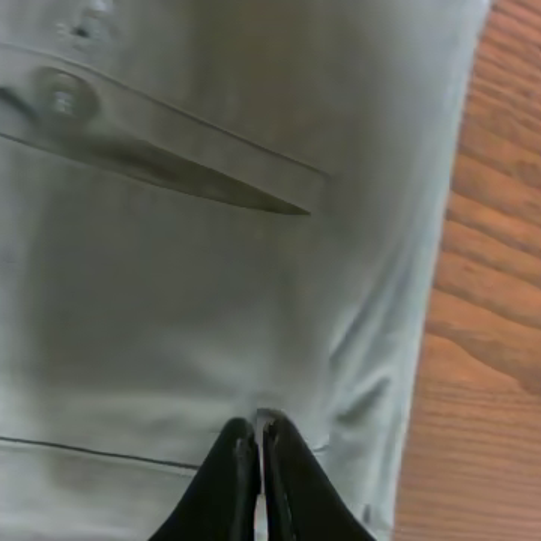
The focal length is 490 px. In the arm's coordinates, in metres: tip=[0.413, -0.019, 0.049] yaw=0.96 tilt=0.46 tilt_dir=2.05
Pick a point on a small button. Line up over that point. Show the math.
Small button: at (62, 98)
Where the gripper would land: (223, 384)
Error right in the image ≈ -0.041 m
Error up in the image ≈ 0.074 m
Image right, in the arm's axes = (cos(yaw), sin(yaw)) = (cos(0.96), sin(0.96)) = (0.574, 0.819)
Image up, in the arm's axes = (-sin(yaw), cos(yaw)) = (-0.819, 0.574)
Move = error right × image right + error up × image up = -0.041 × (0.574, 0.819) + 0.074 × (-0.819, 0.574) = (-0.084, 0.009) m
New position = tip + move = (0.413, -0.019) + (-0.084, 0.009) = (0.329, -0.010) m
Distance to move = √((-0.084)² + 0.009²) = 0.084 m
Lined up to begin with (within 0.02 m)? 0.084 ≥ 0.02, so no
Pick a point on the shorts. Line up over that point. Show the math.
Shorts: at (2, 271)
Where the gripper would land: (223, 384)
Error right in the image ≈ -0.055 m
Error up in the image ≈ 0.032 m
Image right, in the arm's axes = (cos(yaw), sin(yaw)) = (cos(0.96), sin(0.96)) = (0.574, 0.819)
Image up, in the arm's axes = (-sin(yaw), cos(yaw)) = (-0.819, 0.574)
Move = error right × image right + error up × image up = -0.055 × (0.574, 0.819) + 0.032 × (-0.819, 0.574) = (-0.058, -0.027) m
New position = tip + move = (0.413, -0.019) + (-0.058, -0.027) = (0.355, -0.046) m
Distance to move = √((-0.058)² + (-0.027)²) = 0.064 m
Lined up to begin with (within 0.02 m)? 0.064 ≥ 0.02, so no
